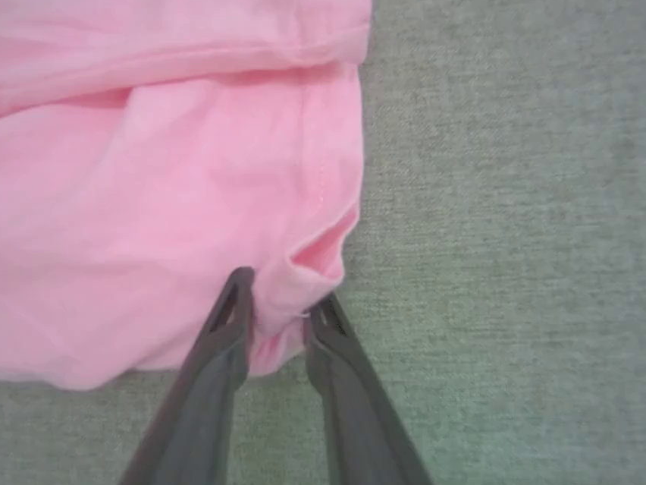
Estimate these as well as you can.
the point at <396, 72> range from camera ... 4.9 inches
the point at <531, 102> observed depth ... 4.7 inches
the point at <396, 72> to the point at <628, 102> straight line ... 2.5 inches
the point at <552, 3> camera depth ... 4.9 inches
the point at <474, 86> distance from lens ... 4.8 inches
